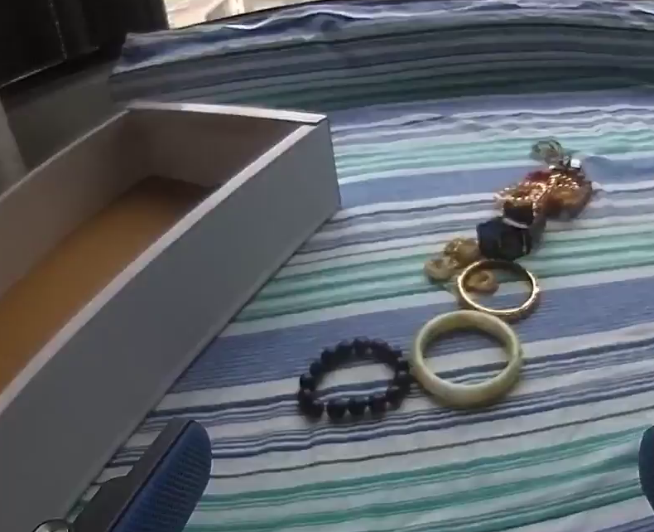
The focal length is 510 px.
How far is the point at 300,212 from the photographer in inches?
18.29

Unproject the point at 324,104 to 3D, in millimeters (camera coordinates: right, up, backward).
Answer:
(-9, 235, -726)

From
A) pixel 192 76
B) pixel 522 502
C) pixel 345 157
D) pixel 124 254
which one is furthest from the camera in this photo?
pixel 192 76

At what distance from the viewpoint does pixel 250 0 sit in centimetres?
81.7

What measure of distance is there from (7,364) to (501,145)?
1.953 ft

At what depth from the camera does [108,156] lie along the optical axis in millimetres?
596

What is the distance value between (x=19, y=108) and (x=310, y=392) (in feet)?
2.539

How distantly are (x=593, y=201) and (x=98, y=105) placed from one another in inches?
29.30

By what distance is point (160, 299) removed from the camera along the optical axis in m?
0.349

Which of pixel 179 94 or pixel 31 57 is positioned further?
pixel 31 57

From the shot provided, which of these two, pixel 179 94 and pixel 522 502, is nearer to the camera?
pixel 522 502

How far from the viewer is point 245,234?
411 mm

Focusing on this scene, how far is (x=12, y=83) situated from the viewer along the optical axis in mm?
856

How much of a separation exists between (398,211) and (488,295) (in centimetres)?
14.5

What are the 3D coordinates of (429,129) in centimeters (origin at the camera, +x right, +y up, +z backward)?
(12.7, 17.6, -63.0)

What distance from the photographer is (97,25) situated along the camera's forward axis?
79.7 centimetres

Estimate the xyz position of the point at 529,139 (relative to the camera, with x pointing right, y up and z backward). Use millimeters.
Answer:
(243, 157, -576)

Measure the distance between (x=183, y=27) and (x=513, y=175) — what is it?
1.983 ft

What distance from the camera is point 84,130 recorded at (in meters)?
0.782

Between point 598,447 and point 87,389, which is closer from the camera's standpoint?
point 598,447

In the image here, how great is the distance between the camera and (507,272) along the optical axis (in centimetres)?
40.9

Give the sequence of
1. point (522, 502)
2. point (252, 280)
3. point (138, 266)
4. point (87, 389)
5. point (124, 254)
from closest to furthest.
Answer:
point (522, 502) < point (87, 389) < point (138, 266) < point (252, 280) < point (124, 254)

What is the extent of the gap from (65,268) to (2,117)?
0.426 metres
